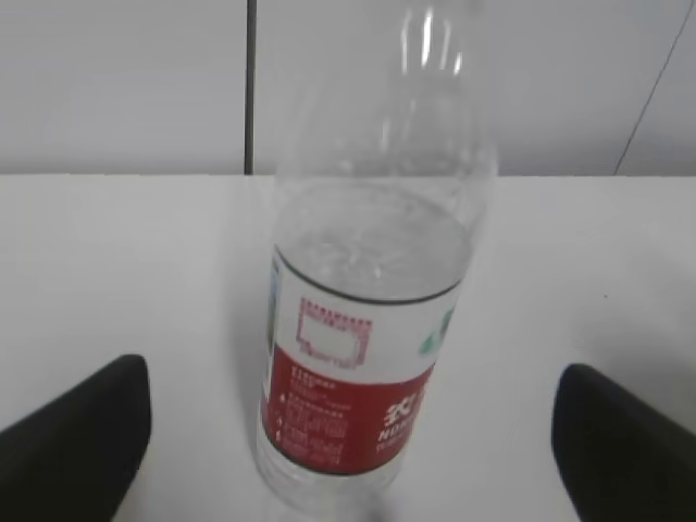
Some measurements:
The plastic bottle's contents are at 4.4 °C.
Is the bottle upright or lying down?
Upright
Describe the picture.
A clear plastic bottle with a red and white label stands on a white surface between two dark gripper fingers.
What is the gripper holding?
Nothing
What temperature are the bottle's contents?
4.4 °C
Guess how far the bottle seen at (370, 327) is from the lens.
around 14.9 cm
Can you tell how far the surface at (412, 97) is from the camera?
around 46.3 cm
